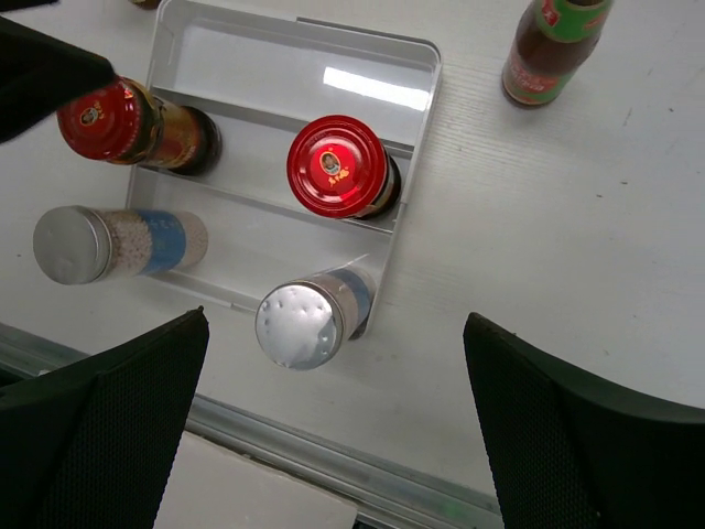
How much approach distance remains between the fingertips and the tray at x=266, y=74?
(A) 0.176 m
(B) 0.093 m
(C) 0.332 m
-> (C)
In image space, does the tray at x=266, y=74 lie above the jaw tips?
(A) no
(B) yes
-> (B)
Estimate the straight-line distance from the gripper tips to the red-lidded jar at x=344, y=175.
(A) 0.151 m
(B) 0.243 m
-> (A)
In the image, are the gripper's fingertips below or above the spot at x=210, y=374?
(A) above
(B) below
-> (A)
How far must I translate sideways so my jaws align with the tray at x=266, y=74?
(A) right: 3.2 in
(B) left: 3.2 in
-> (B)
